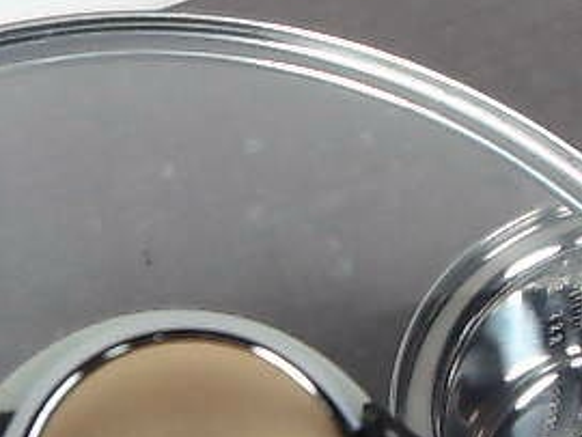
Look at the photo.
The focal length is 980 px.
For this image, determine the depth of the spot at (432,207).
Close to 62.1 cm.
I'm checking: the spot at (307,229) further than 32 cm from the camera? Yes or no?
yes
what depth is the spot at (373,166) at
That's 65.9 cm.
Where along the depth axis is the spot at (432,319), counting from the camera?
39.3 cm, roughly.
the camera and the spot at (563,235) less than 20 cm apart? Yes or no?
no
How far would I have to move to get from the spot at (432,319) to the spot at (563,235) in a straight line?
6.2 cm
